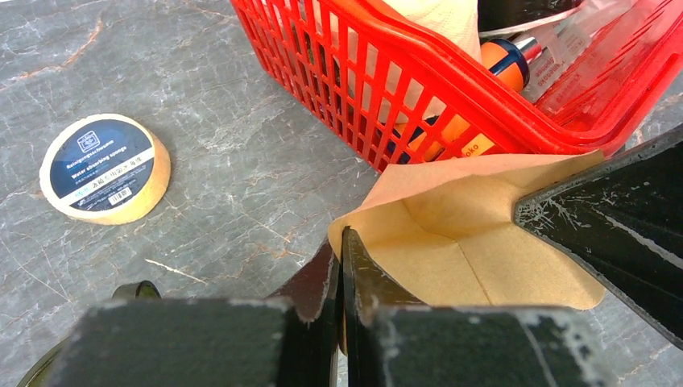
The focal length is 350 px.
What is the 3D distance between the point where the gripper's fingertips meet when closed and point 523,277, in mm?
81

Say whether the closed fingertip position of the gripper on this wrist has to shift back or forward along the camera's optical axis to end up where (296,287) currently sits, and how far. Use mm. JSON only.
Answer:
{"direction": "back", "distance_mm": 64}

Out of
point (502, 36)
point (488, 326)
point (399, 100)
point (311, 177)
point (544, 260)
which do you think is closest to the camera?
point (488, 326)

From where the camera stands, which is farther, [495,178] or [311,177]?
[311,177]

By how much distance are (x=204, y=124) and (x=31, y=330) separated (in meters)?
0.25

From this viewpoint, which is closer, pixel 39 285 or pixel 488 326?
pixel 488 326

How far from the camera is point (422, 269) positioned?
153 mm

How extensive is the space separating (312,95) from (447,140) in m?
0.17

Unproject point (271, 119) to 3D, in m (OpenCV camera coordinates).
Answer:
(-0.086, -0.085, 0.398)

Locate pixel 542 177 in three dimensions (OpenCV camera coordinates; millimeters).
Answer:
(79, -7, 140)

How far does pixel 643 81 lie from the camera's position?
5.64 inches

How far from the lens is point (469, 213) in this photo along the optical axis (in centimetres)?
15.5

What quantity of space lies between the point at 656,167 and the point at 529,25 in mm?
253

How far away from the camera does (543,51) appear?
319mm

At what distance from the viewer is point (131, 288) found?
0.19m

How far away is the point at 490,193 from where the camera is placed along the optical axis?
0.494 feet

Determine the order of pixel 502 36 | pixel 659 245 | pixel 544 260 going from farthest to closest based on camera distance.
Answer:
pixel 502 36 > pixel 544 260 > pixel 659 245

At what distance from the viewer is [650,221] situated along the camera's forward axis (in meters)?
0.11

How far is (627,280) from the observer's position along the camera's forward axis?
0.12 m

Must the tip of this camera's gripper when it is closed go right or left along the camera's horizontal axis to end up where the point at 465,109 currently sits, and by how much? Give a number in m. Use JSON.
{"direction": "right", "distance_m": 0.054}

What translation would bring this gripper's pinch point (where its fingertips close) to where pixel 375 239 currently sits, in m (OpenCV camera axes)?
(0.014, 0.002, 0.005)

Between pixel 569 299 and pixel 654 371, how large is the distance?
31.0 centimetres

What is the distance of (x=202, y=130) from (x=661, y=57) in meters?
0.38

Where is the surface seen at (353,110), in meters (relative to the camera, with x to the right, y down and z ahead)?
(0.006, -0.068, 0.285)

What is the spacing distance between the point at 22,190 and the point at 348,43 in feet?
1.24

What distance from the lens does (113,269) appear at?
0.34 m

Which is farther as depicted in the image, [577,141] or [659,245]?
[577,141]
